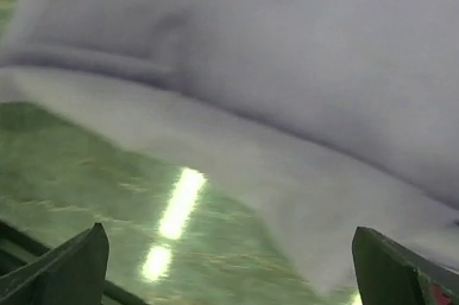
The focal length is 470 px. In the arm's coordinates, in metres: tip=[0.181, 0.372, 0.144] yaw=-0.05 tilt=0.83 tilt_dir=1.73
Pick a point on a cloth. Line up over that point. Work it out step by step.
Cloth: pixel (423, 35)
Going straight down, the gripper lands at: (281, 197)
Error right in the picture ≈ 0.077 m
Error up in the picture ≈ 0.089 m
Picture right, in the arm's axes = (cos(yaw), sin(yaw)) = (cos(-0.05), sin(-0.05)) = (0.999, -0.050)
Picture up, in the arm's axes = (-sin(yaw), cos(yaw)) = (0.050, 0.999)
Move = error right × picture right + error up × picture up = 0.077 × (0.999, -0.050) + 0.089 × (0.050, 0.999) = (0.081, 0.085) m
Target = tip + move = (0.181, 0.372) + (0.081, 0.085) = (0.262, 0.457) m
Distance to move = √(0.081² + 0.085²) = 0.117 m
Lined up before the move (within 0.02 m)? 0.117 ≥ 0.02, so no
